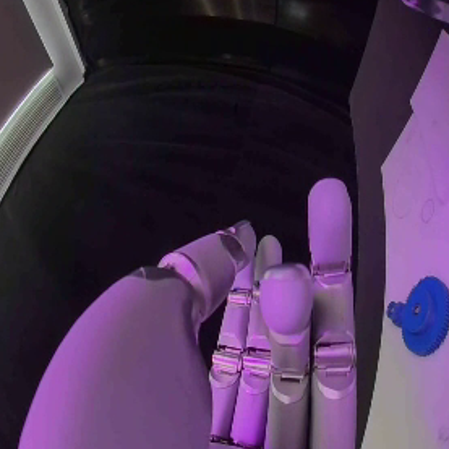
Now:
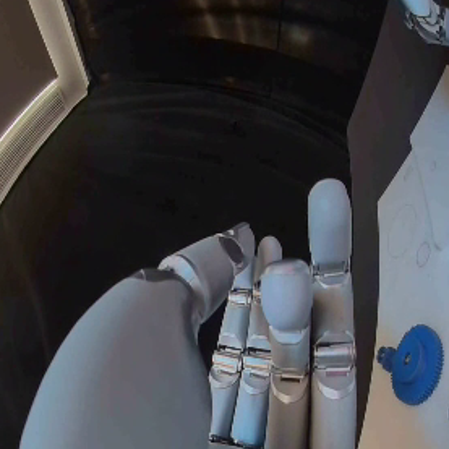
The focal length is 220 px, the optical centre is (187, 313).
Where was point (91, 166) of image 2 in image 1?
[92, 151]
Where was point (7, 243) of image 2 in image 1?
[11, 235]
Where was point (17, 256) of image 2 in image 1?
[21, 247]
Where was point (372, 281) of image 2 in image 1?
[378, 242]
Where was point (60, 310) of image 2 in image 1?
[68, 294]
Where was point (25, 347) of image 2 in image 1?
[33, 335]
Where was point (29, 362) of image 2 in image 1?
[39, 348]
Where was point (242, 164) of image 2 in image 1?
[244, 139]
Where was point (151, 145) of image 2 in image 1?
[152, 126]
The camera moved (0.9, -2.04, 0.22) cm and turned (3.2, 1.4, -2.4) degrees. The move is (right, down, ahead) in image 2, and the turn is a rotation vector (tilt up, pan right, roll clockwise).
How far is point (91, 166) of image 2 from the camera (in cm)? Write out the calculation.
Same point in image 1: (92, 151)
Lens distortion: too large to triangulate
Estimated depth ≈ 78.4 cm
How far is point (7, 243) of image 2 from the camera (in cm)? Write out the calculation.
Same point in image 1: (11, 235)
Lens distortion: too large to triangulate
Estimated depth ≈ 76.7 cm
